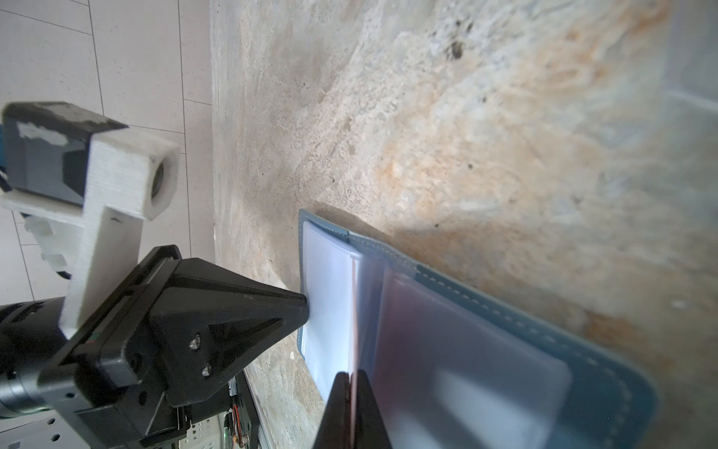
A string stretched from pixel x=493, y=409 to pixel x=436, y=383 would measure 0.019 m.
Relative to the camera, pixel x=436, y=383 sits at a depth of 0.087 m.
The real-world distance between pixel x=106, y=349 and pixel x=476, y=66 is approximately 0.164 m.
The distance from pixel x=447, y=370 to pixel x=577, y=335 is 0.037 m.
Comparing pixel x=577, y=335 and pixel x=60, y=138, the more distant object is pixel x=60, y=138.
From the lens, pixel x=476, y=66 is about 0.076 m away.
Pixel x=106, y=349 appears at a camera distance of 0.100 m.
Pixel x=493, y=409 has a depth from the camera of 0.070 m.
